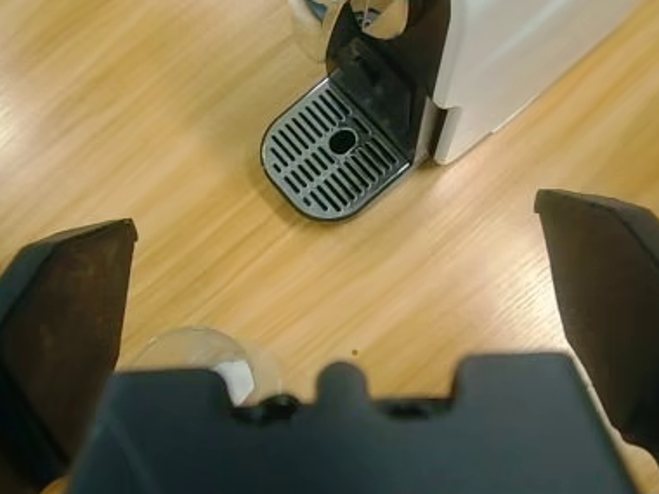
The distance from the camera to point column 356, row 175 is 13 in.
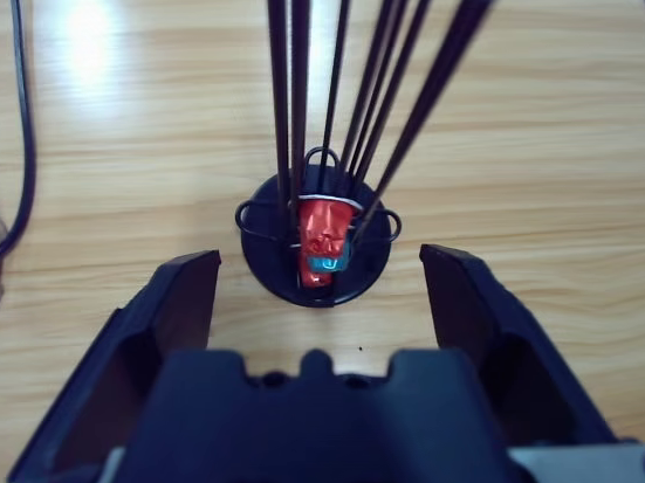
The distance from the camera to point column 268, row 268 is 9 in.
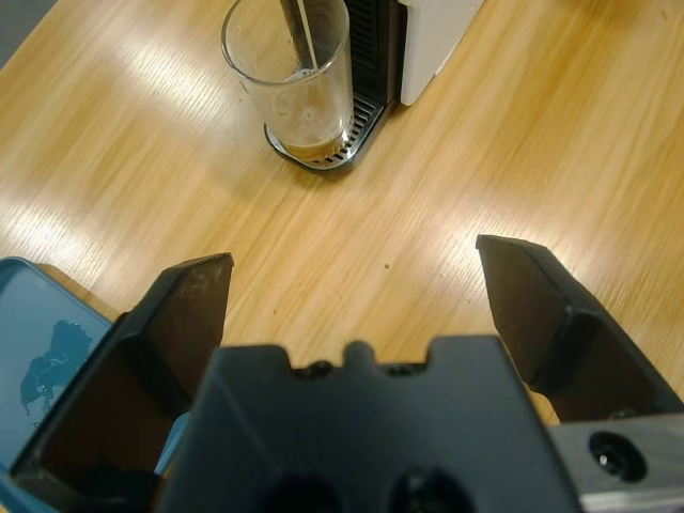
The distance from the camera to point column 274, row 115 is 8 in.
